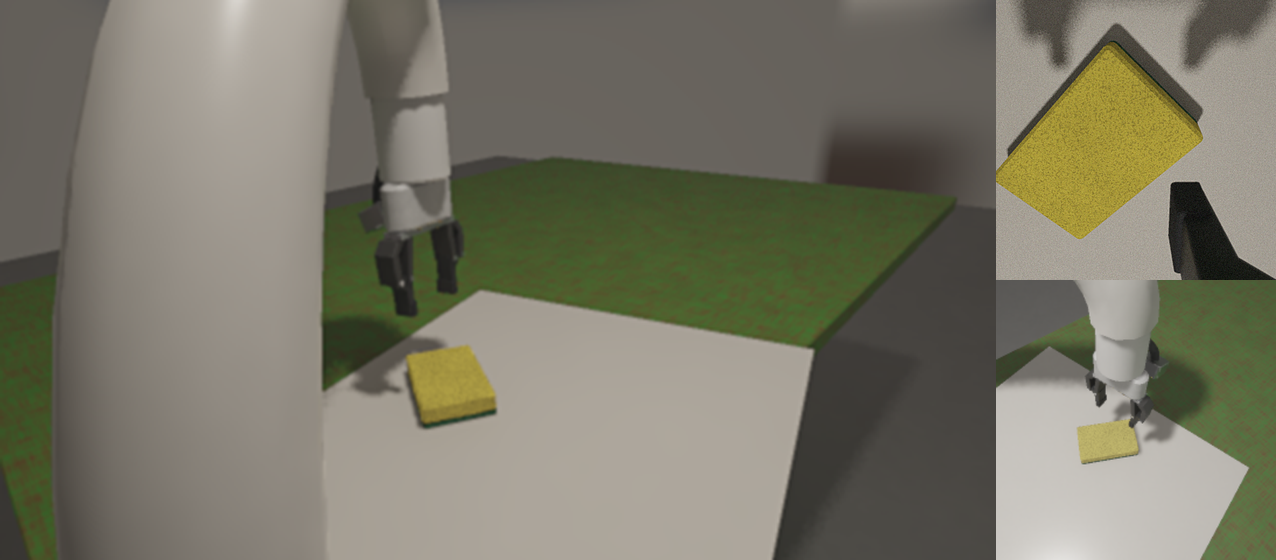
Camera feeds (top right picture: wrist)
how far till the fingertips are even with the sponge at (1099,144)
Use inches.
About 2.8 inches, forward only.
